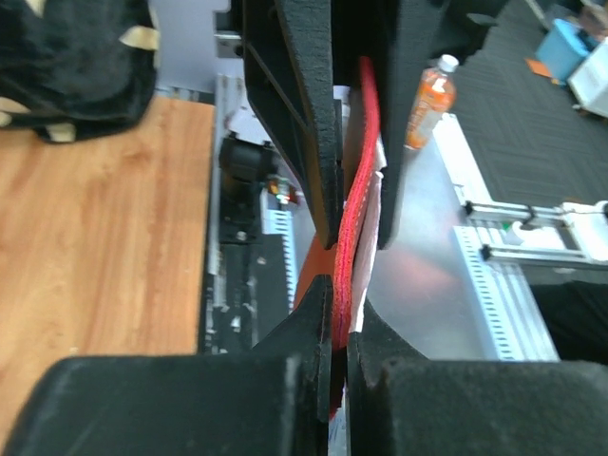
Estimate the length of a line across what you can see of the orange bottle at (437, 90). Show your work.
Real span ≈ 19.6 cm
Edge pixels: (421, 147), (447, 55)
Apparent span = √((447 - 421)² + (147 - 55)²) = 96 px
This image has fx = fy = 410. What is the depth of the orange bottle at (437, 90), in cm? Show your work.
Depth = focal length · real span / apparent span = 410 · 19.6 / 96 = 83.7 cm
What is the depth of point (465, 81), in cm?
312.5
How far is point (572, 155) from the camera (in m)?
3.03
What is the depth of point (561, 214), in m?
0.93
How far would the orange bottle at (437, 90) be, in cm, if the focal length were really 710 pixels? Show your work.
Depth = focal length · real span / apparent span = 710 · 19.6 / 96 = 145.0 cm
